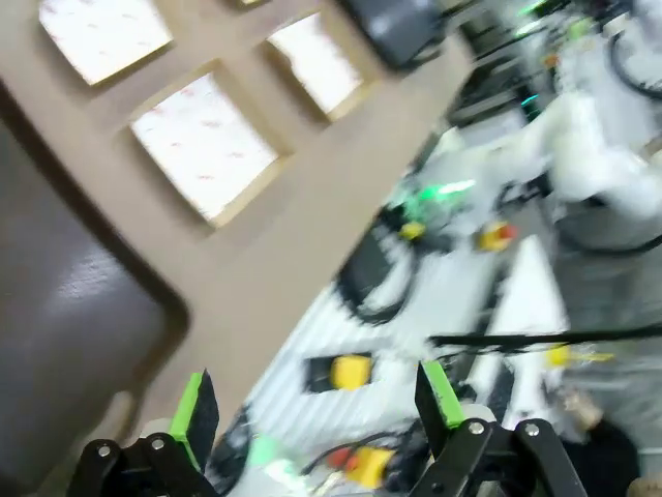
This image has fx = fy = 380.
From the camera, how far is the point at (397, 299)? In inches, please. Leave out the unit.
29.5
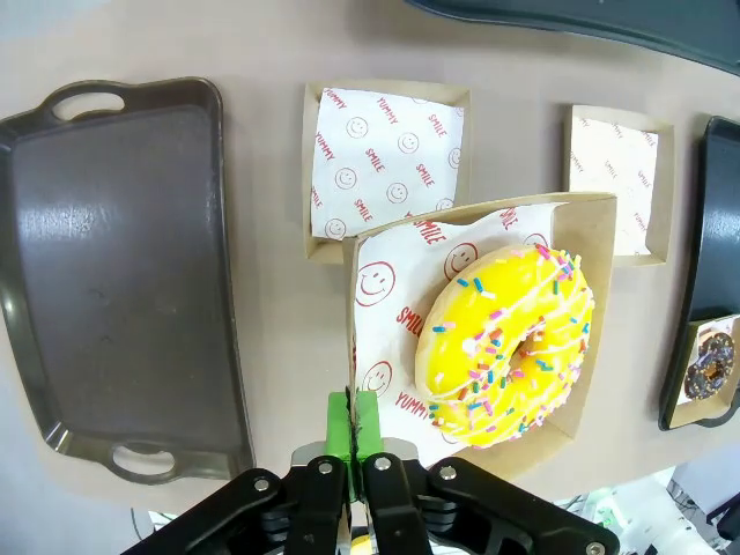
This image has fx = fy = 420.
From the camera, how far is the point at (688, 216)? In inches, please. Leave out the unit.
14.8
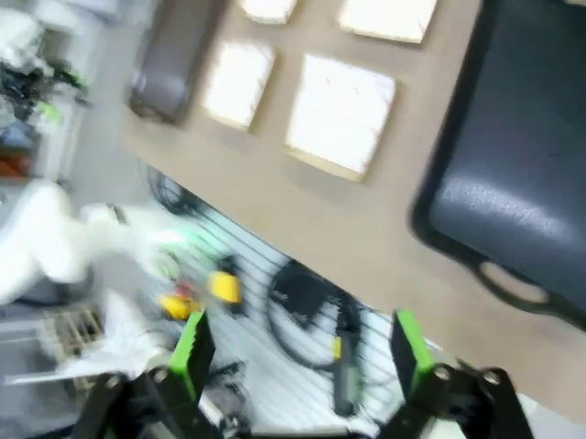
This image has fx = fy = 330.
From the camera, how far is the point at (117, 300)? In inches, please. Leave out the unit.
40.2
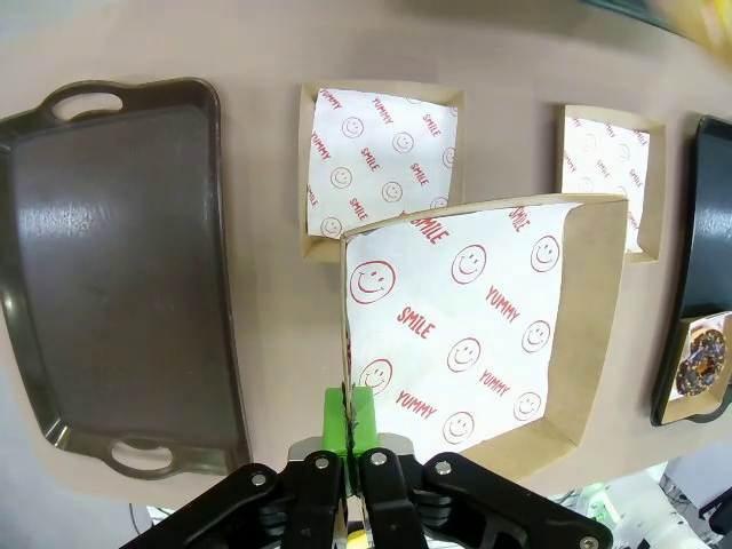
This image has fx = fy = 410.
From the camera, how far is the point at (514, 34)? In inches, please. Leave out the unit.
12.7
